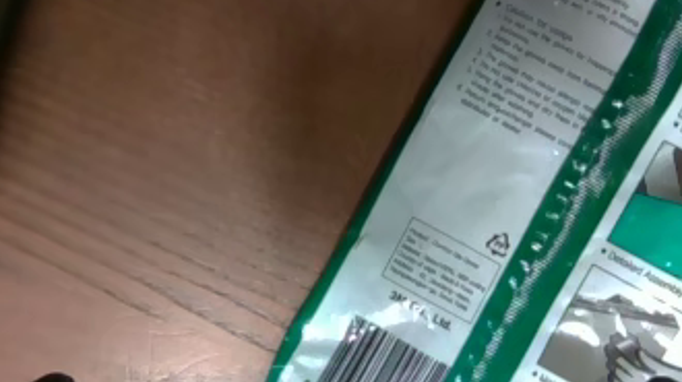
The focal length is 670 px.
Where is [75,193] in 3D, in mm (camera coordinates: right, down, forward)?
(-93, 1, 237)

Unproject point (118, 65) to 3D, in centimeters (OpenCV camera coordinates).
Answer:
(-7.8, -4.5, 23.7)

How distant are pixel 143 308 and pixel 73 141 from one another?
0.064 metres

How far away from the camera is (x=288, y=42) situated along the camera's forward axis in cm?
23.8

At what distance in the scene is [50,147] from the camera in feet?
0.777

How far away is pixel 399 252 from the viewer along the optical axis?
0.746 feet

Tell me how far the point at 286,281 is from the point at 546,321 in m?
0.090

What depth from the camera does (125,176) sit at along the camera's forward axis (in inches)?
9.34

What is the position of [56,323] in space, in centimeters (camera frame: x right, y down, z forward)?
(-9.9, 4.6, 23.6)

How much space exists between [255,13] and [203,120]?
0.139 feet

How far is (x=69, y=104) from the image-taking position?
237mm

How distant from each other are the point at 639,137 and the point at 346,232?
0.104m

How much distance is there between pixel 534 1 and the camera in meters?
0.228

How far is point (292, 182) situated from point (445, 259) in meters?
0.059

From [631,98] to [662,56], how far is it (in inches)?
0.68

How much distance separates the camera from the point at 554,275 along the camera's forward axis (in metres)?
0.225

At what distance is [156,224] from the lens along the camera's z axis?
9.34 inches

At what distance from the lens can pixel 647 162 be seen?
222 millimetres
